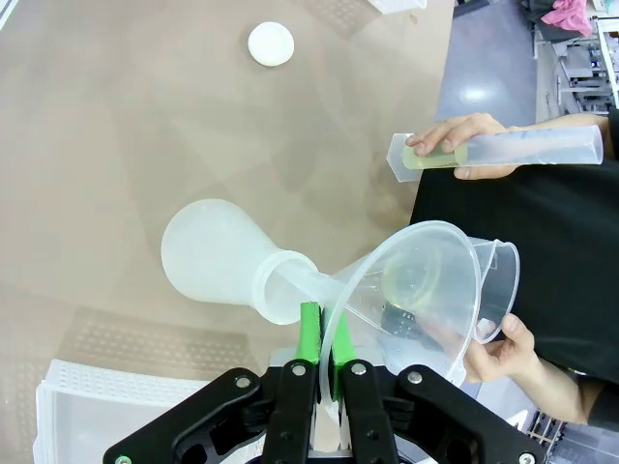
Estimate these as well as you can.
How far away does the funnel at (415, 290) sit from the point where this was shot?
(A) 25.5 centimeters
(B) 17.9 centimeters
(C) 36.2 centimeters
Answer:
(B) 17.9 centimeters
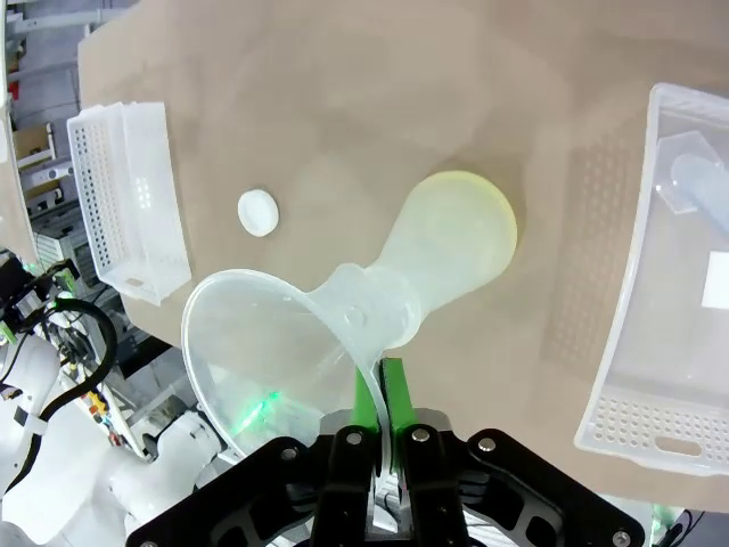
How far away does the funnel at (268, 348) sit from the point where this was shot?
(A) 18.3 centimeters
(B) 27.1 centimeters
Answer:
(A) 18.3 centimeters
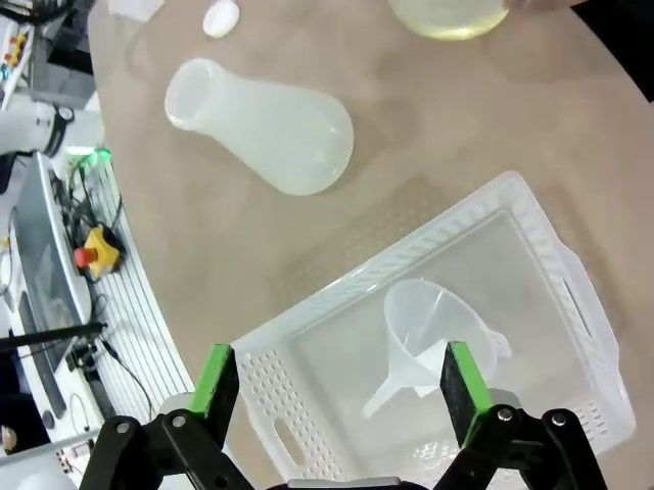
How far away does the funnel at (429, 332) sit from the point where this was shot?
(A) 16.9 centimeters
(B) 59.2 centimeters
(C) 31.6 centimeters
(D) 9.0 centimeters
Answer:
(C) 31.6 centimeters
